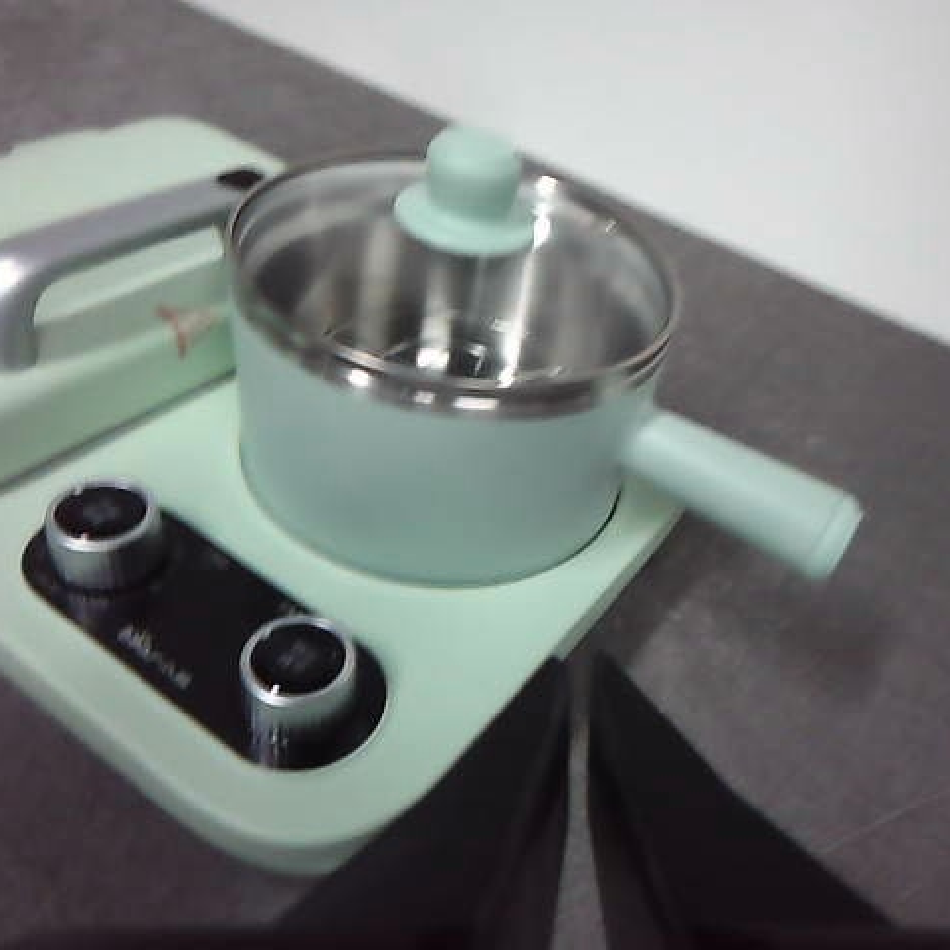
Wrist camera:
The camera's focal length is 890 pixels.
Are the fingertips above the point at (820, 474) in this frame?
No.

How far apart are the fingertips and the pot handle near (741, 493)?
Roughly 18.5 centimetres.

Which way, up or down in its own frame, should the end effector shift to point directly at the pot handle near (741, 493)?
Down.

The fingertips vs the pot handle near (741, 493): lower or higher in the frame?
Lower.

